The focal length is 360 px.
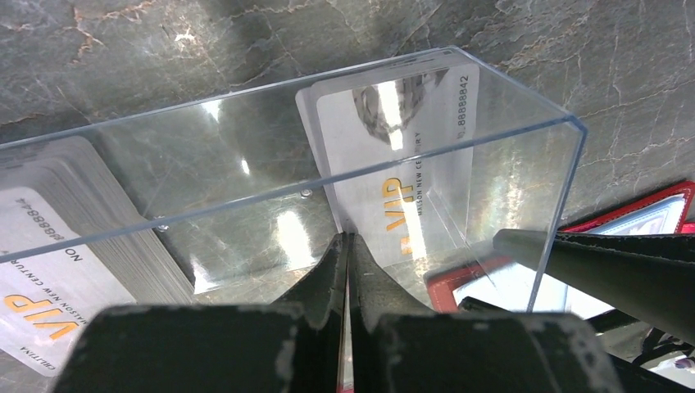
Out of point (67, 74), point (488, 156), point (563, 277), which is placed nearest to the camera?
point (67, 74)

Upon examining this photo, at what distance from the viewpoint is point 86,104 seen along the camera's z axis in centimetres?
11.3

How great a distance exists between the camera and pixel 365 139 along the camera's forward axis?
0.12 metres

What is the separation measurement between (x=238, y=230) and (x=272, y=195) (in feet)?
0.09

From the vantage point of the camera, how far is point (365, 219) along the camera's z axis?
14.2cm

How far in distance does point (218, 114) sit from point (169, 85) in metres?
0.02

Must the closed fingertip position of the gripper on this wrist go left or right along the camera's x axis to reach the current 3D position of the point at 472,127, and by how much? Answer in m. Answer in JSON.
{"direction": "right", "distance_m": 0.044}

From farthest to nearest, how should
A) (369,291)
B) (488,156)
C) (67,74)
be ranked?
(488,156) > (67,74) > (369,291)

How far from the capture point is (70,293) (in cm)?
11.8

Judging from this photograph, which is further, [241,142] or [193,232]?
[193,232]

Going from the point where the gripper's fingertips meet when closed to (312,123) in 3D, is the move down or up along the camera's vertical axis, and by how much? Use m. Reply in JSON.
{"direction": "up", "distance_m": 0.043}

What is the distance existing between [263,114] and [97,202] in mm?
62

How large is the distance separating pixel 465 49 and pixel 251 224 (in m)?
0.11

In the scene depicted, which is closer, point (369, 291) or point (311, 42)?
point (369, 291)

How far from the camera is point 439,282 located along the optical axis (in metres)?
0.20

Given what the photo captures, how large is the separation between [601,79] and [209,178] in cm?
16.4

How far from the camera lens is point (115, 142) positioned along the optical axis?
0.400ft

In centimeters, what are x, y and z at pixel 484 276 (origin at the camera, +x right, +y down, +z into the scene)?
(7.5, 4.5, 20.2)

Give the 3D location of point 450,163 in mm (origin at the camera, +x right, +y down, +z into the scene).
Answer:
(38, -14, 139)

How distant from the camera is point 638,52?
0.463 feet

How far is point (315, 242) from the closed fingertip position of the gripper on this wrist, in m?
0.03

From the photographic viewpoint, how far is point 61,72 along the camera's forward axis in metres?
0.11

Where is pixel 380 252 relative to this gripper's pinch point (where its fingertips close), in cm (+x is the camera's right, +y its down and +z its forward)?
(1.4, 0.6, 0.7)

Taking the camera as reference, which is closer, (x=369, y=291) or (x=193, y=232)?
(x=369, y=291)

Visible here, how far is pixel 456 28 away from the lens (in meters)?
0.12

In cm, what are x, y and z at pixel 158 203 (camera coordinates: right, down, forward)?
(-7.8, 0.2, 14.1)

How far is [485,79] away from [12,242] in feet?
0.50
